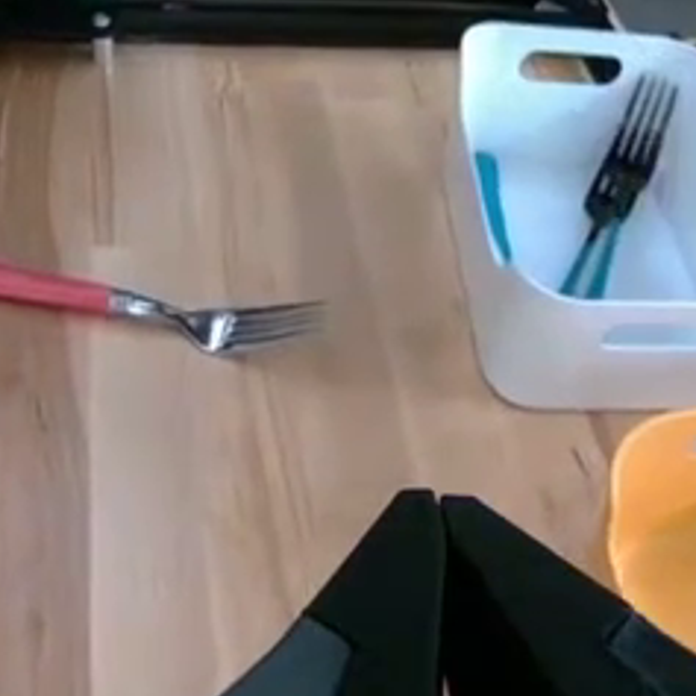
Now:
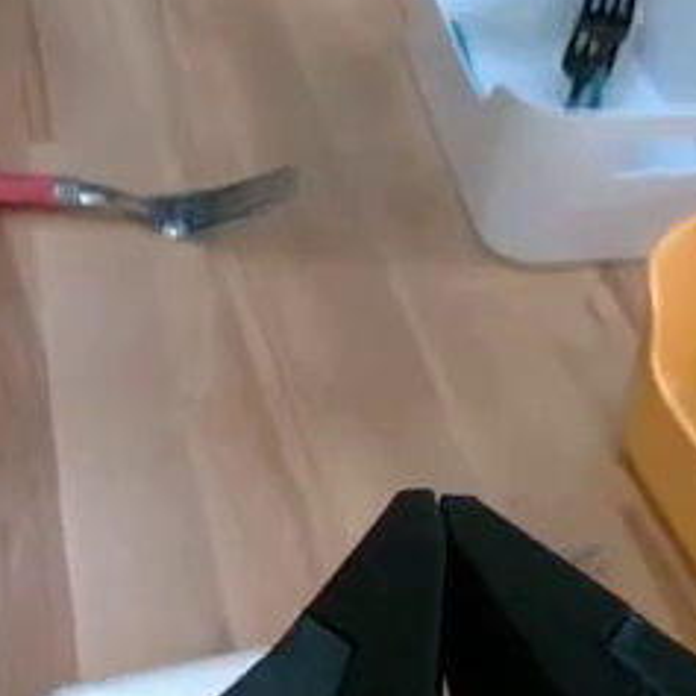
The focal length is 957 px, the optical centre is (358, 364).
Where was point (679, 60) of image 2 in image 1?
[691, 217]
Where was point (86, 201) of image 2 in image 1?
[136, 311]
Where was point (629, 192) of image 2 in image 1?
[620, 361]
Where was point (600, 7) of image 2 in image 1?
[625, 154]
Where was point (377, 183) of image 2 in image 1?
[399, 311]
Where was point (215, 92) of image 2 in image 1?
[264, 205]
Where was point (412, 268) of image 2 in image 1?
[420, 400]
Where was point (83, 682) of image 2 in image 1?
out of view
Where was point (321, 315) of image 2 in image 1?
[334, 440]
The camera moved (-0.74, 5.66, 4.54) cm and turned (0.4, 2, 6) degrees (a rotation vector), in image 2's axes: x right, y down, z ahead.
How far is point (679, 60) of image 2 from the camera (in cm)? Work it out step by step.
In image 1: (691, 217)
Lens distortion: small
Without the rotation = (691, 217) rotated by (-0.4, -2, -6) degrees = (637, 194)
Parallax in y = 194 - 60 = 134 px
Pixels from centre = 194 - 364 = -170 px
Depth = (focal length · move down - pixels from centre · move ahead) / parallax = (957 · 5.66 - (-170) · 4.54) / 134 = (5416.62 - (-771.8)) / 134 = 6188.42 / 134 = 46.2 cm
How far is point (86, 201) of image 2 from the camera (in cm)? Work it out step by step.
In image 1: (136, 311)
Lens distortion: small
Without the rotation = (136, 311) rotated by (-0.4, -2, -6) degrees = (97, 343)
Parallax in y = 343 - 201 = 142 px
Pixels from centre = 343 - 364 = -21 px
Depth = (focal length · move down - pixels from centre · move ahead) / parallax = (957 · 5.66 - (-21) · 4.54) / 142 = (5416.62 - (-95.34)) / 142 = 5511.96 / 142 = 38.8 cm
